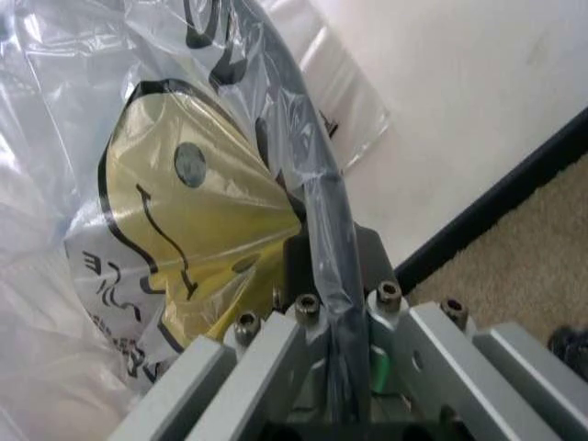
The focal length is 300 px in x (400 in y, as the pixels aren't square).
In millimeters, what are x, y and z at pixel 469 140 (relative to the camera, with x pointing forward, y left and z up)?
(413, -248, 87)

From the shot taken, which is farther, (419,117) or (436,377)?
(419,117)

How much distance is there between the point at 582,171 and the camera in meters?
0.406

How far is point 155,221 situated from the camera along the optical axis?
5.16 inches

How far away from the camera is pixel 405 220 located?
0.469 metres

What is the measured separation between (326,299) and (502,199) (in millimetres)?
475

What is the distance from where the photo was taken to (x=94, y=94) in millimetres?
134

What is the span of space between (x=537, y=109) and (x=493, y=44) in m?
0.104

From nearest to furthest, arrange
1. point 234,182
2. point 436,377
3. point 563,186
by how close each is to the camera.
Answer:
point 436,377 → point 234,182 → point 563,186

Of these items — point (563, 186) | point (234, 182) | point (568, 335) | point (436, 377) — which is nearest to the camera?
point (436, 377)

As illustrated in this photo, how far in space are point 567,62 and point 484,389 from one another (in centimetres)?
47.3

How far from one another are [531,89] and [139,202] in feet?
1.553

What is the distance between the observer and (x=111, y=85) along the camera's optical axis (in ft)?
0.433

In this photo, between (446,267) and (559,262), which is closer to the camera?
(559,262)

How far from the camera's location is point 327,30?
1.134ft

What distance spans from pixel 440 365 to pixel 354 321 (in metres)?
0.026

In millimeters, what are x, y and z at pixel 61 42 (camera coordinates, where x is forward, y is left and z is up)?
(131, 103, 60)

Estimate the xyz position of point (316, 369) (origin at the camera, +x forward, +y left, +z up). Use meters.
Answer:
(0.088, -0.007, -0.033)

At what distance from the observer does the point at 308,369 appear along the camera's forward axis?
0.284ft

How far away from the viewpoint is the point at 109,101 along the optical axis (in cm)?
13.2

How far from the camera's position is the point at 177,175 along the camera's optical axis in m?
0.129

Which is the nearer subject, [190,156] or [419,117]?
[190,156]

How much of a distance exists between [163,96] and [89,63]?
38mm
